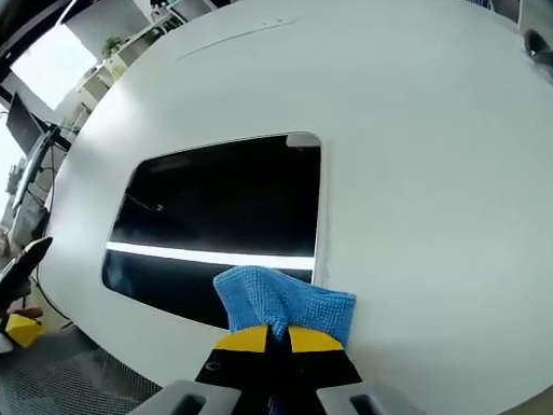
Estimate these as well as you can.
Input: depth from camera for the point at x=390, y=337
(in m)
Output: 0.109 meters
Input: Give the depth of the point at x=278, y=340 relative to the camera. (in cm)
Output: 9.6 centimeters
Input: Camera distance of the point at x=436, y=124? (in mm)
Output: 162 millimeters
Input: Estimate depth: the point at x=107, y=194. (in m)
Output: 0.258 meters
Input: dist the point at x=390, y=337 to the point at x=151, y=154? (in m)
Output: 0.309 meters
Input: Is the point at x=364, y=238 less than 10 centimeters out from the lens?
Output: no
